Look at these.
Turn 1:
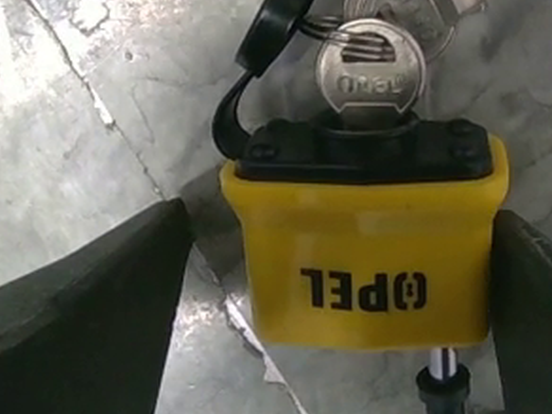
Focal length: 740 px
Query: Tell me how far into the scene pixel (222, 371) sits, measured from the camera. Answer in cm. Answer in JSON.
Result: {"result_cm": 17}
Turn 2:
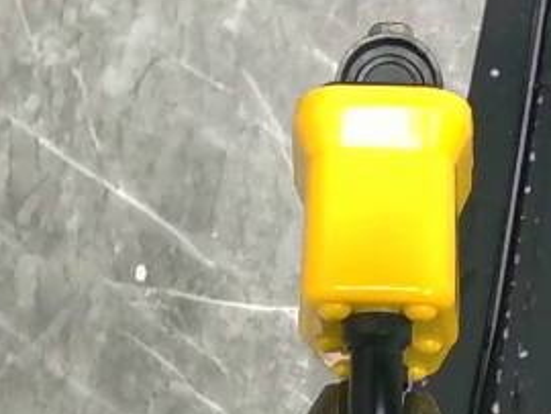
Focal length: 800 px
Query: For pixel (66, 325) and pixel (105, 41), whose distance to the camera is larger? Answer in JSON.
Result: {"result": "pixel (105, 41)"}
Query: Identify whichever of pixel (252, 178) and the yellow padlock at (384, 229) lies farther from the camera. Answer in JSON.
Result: {"result": "pixel (252, 178)"}
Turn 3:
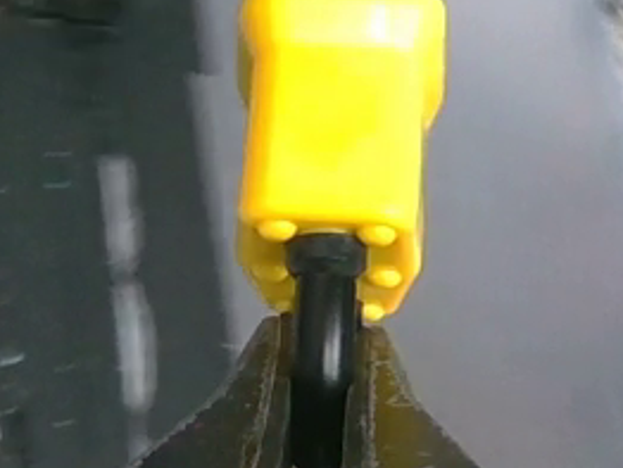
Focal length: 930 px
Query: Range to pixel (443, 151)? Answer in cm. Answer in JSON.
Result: {"result_cm": 58}
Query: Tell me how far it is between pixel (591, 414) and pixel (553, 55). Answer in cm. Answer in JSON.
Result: {"result_cm": 27}
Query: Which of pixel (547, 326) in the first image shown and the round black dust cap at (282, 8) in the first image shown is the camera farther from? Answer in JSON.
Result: {"result": "round black dust cap at (282, 8) in the first image shown"}
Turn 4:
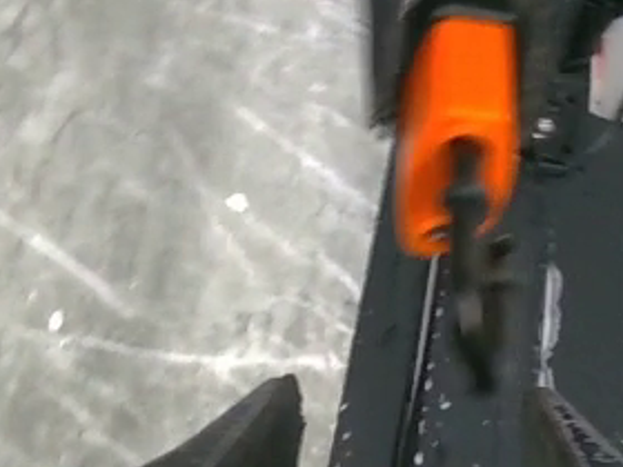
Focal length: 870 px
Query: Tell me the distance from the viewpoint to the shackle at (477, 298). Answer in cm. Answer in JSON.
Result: {"result_cm": 14}
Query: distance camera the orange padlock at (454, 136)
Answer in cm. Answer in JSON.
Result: {"result_cm": 15}
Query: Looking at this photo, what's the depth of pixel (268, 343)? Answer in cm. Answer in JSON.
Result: {"result_cm": 42}
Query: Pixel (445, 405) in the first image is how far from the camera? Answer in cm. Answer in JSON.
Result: {"result_cm": 15}
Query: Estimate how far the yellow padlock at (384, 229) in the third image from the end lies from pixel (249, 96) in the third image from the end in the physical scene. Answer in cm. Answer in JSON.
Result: {"result_cm": 31}
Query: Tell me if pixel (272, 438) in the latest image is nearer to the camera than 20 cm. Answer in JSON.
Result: {"result": true}
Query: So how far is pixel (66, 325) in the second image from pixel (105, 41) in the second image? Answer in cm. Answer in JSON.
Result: {"result_cm": 15}
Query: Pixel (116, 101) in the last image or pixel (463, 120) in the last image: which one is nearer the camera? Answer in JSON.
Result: {"result": "pixel (463, 120) in the last image"}
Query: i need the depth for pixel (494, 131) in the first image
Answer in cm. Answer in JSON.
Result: {"result_cm": 14}
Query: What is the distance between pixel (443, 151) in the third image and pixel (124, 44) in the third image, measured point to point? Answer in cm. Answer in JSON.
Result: {"result_cm": 21}
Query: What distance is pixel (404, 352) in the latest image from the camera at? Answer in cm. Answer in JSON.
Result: {"result_cm": 44}
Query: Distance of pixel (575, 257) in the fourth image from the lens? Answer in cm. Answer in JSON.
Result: {"result_cm": 49}
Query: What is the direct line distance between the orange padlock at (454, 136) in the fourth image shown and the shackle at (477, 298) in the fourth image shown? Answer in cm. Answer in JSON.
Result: {"result_cm": 3}
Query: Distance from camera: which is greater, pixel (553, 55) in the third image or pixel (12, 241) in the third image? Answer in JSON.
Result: {"result": "pixel (553, 55) in the third image"}
